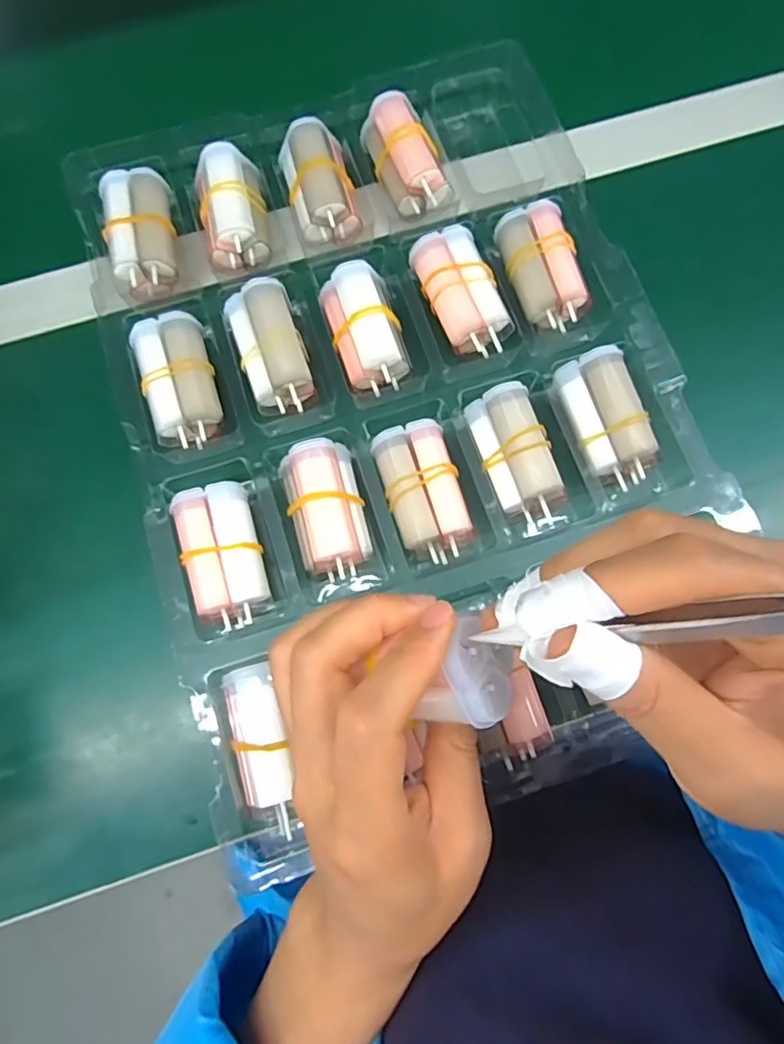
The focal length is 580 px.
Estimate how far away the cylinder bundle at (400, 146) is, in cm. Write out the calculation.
Edges: (377, 95), (429, 211)
True size ≈ 7.5 cm
Apparent size = sqrt((429 - 377)^2 + (211 - 95)^2) = 127 px
Depth = focal length * true size / apparent size = 580 * 7.5 / 127 = 34.3 cm
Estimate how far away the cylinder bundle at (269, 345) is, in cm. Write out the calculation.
Edges: (254, 278), (299, 412)
True size ≈ 7.6 cm
Apparent size = sqrt((299 - 254)^2 + (412 - 278)^2) = 141 px
Depth = focal length * true size / apparent size = 580 * 7.6 / 141 = 31.3 cm
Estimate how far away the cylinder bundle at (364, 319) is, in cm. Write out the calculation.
Edges: (353, 259), (397, 390)
True size ≈ 7.5 cm
Apparent size = sqrt((397 - 353)^2 + (390 - 259)^2) = 138 px
Depth = focal length * true size / apparent size = 580 * 7.5 / 138 = 31.5 cm
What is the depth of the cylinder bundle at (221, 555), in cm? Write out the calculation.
Edges: (200, 487), (240, 627)
True size ≈ 7.1 cm
Apparent size = sqrt((240 - 200)^2 + (627 - 487)^2) = 146 px
Depth = focal length * true size / apparent size = 580 * 7.1 / 146 = 28.2 cm
